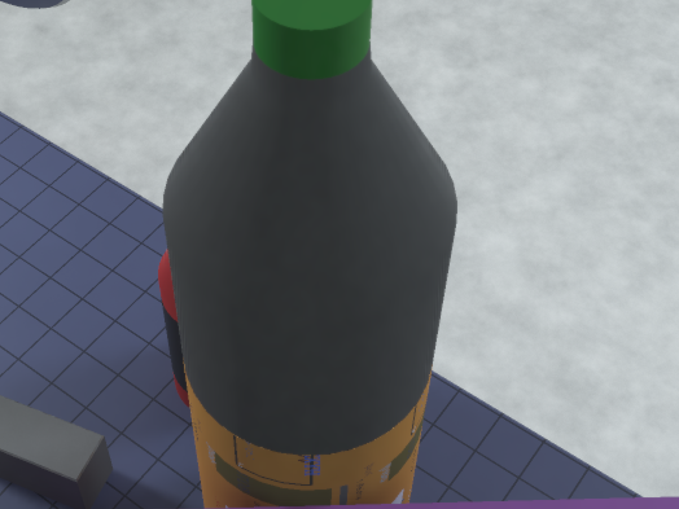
The block seen at (x=34, y=450) is at a depth of 19.9in.
Measured from the camera, the bottle seen at (x=309, y=258) is 12.0in away.
Depth comparison of the spot at pixel (x=460, y=78) and the spot at pixel (x=34, y=430): the farther is the spot at pixel (x=460, y=78).
From the lens, the spot at pixel (x=289, y=446) is about 14.5in away.
Of the spot at pixel (x=230, y=421) and the spot at pixel (x=472, y=38), the one nearer the lens is the spot at pixel (x=230, y=421).
